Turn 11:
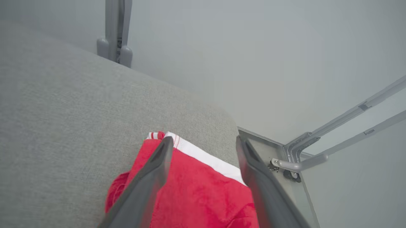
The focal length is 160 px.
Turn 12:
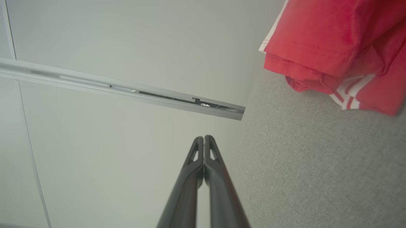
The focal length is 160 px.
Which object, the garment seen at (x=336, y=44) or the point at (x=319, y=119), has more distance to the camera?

The point at (x=319, y=119).

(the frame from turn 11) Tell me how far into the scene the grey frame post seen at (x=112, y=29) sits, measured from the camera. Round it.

49cm.

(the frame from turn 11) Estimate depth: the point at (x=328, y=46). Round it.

48cm.

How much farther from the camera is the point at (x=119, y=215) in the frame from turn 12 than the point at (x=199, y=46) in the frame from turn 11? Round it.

38cm.

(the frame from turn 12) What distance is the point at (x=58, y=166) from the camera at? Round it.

76cm.

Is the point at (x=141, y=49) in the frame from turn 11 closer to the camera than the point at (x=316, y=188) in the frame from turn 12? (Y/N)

N.

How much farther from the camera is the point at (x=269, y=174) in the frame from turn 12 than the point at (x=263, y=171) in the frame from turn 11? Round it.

17cm.

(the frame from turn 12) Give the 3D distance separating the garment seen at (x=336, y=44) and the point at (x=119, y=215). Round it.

114cm.

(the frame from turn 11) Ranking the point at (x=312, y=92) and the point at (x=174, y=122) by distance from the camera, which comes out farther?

The point at (x=312, y=92).

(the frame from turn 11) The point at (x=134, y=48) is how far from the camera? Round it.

54cm.

